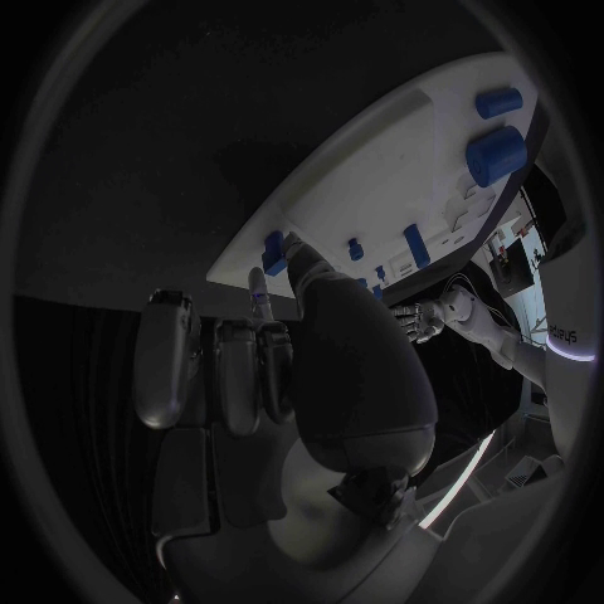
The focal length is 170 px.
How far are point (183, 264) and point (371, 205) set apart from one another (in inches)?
6.95

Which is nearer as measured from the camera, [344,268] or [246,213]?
[246,213]

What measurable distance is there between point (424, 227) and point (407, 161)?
10.7 centimetres

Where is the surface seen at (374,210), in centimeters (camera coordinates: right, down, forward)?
(6.2, -6.0, 12.3)

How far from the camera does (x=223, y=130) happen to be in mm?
68

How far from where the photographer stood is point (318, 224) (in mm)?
122

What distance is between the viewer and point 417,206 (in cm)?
12.7

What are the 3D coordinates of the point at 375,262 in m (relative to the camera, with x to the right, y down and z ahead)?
(0.121, -0.049, 0.248)

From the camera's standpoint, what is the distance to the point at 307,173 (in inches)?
3.76

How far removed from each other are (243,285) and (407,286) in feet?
1.65

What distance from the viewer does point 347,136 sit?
0.08 meters

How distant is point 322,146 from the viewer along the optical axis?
0.09 meters

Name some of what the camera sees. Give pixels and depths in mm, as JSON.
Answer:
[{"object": "board", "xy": [378, 189], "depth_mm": 104}]

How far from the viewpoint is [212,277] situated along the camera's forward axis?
168 mm

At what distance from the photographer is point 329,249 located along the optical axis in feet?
0.51

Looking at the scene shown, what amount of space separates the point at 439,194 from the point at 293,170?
0.16 meters

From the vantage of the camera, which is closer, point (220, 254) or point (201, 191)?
point (201, 191)

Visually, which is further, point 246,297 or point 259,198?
point 246,297
